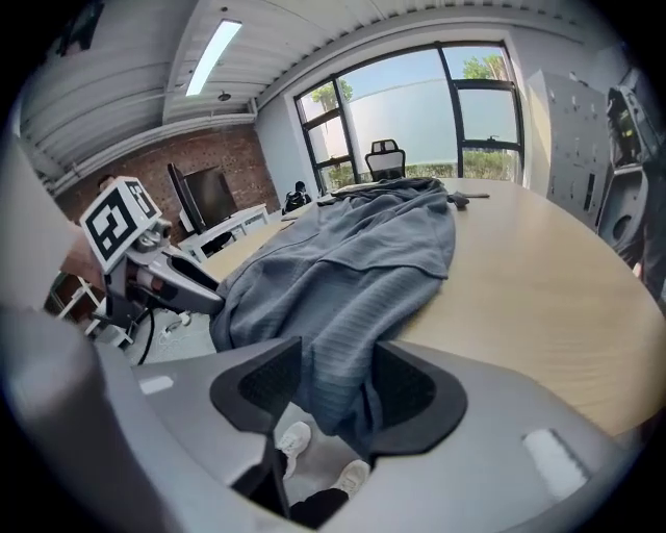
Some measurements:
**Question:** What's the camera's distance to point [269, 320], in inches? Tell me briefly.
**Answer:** Close to 5.2 inches.

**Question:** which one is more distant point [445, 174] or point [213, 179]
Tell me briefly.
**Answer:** Point [445, 174] is more distant.

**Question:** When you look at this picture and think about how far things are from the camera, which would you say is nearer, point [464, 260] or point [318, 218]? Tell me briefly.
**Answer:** I'd say point [464, 260].

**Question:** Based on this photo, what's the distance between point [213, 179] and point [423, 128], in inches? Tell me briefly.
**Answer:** About 102.8 inches.

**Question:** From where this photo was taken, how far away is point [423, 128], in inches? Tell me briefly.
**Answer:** Roughly 64.4 inches.

